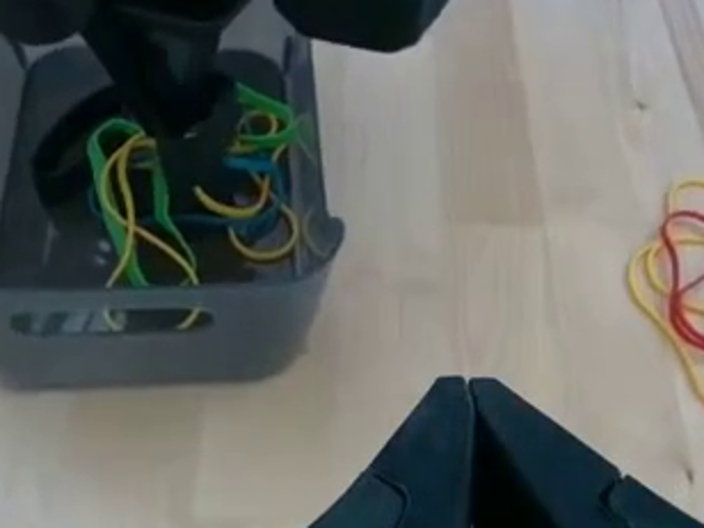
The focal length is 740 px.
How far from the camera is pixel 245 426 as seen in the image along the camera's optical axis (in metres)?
0.268

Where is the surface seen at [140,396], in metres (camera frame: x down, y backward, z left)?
(0.048, -0.270, 0.077)

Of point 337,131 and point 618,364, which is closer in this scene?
point 618,364

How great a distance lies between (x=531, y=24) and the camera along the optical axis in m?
0.413

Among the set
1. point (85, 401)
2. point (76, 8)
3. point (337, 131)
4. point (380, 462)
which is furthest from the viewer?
point (337, 131)

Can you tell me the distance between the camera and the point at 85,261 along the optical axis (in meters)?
0.296

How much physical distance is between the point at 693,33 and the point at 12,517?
421 millimetres

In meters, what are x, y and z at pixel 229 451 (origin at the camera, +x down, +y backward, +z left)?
(0.067, -0.262, 0.043)

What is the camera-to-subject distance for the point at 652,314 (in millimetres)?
314

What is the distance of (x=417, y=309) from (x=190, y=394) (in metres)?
0.095

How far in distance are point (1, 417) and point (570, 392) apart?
211 mm

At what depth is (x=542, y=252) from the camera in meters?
0.327

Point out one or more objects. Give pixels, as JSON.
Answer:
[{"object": "rubber bands", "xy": [248, 211]}]

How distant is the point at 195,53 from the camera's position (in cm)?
23.5

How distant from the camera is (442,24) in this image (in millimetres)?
403

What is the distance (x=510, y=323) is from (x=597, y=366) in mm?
39

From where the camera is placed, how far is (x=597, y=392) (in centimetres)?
29.1

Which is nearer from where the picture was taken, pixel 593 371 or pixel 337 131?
pixel 593 371
